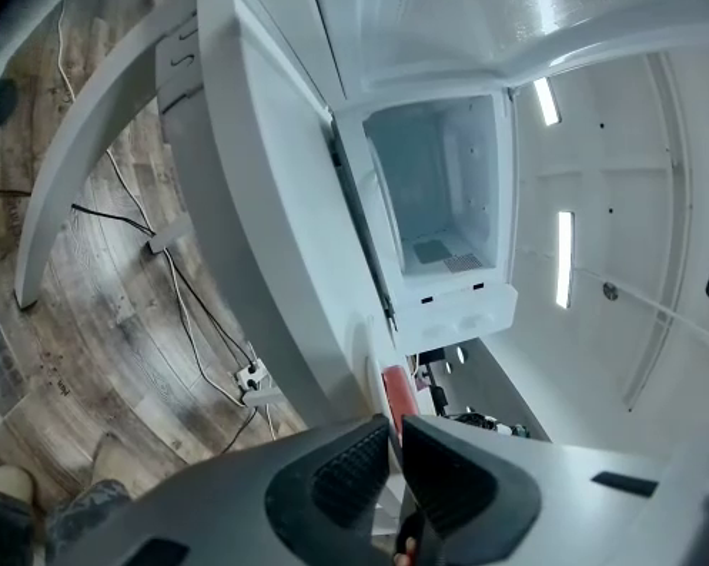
In camera coordinates, the food near <395, 391> has a depth of 0.147 metres.
Along the camera's viewing axis, the spot at <481, 283> is 0.353 metres out.
Comparing the spot at <535, 224> and the spot at <271, 334>, the smaller distance from the camera belongs to the spot at <271, 334>.
The distance between the lens and the spot at <577, 255> is 2.146 metres.
The picture puts the spot at <482, 186> at a depth of 0.335 metres.
In the real scene, the spot at <482, 186> and the food near <395, 391> are separated by 0.381 metres, point to point.
The distance from the camera to the spot at <257, 210> is 0.088 metres.
